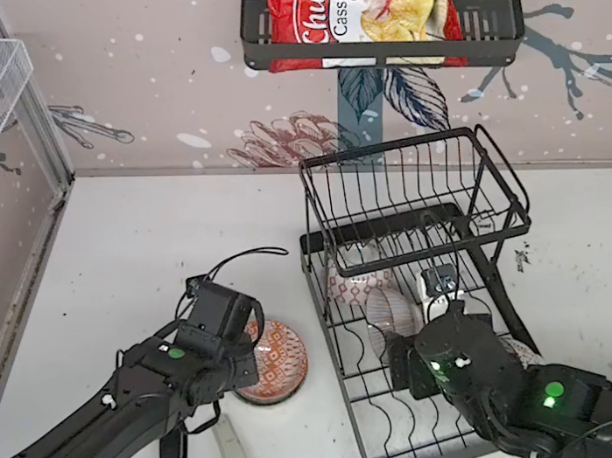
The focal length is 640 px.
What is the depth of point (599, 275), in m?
1.084
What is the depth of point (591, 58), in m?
1.103
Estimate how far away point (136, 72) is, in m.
1.105
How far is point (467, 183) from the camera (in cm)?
94.1
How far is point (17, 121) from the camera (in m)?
1.129
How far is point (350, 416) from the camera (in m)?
0.885
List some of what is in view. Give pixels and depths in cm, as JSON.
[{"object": "black stapler", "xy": [171, 443], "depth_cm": 84.5}]
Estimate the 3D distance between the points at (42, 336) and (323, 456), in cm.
49.0
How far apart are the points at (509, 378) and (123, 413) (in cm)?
34.2
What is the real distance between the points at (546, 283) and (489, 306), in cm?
13.1
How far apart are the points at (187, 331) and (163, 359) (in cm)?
6.3
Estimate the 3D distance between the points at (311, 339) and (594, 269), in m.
0.501
